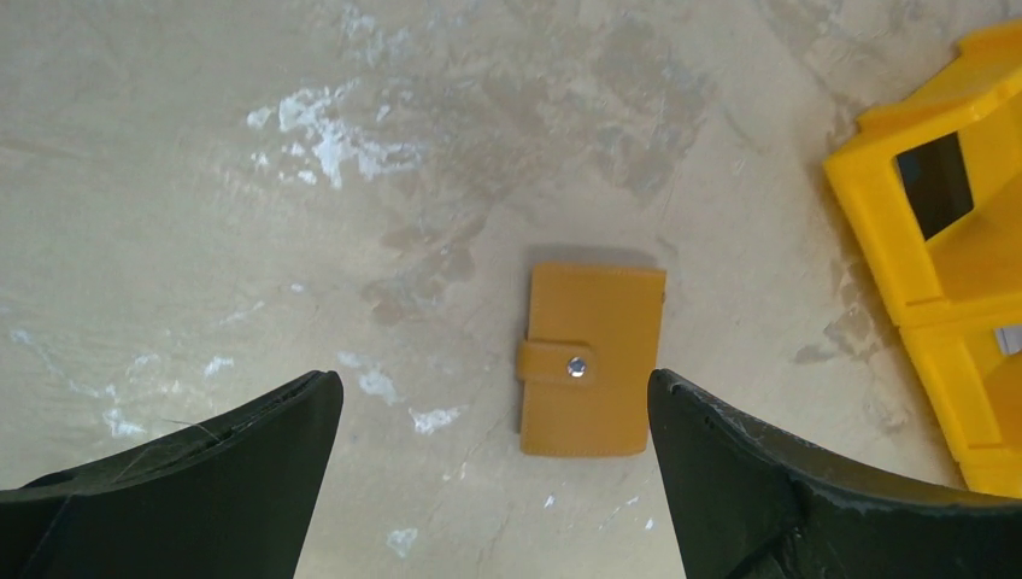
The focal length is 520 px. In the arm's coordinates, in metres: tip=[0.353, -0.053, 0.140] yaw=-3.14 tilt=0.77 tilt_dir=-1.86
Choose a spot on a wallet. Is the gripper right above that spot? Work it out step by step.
Wallet: at (587, 349)
Where the gripper would land: (435, 319)
Error right in the picture ≈ 0.076 m
Error up in the picture ≈ -0.015 m
Picture right, in the arm's axes = (cos(yaw), sin(yaw)) = (cos(-3.14), sin(-3.14)) = (-1.000, -0.002)
Picture up, in the arm's axes = (-sin(yaw), cos(yaw)) = (0.002, -1.000)
Move = error right * picture right + error up * picture up = 0.076 * (-1.000, -0.002) + (-0.015) * (0.002, -1.000) = (-0.076, 0.015) m
Goal = tip + move = (0.353, -0.053) + (-0.076, 0.015) = (0.277, -0.038) m
Length of the move = sqrt((-0.076)^2 + 0.015^2) = 0.077 m
Lined up (within 0.02 m)? 0.077 >= 0.02, so no
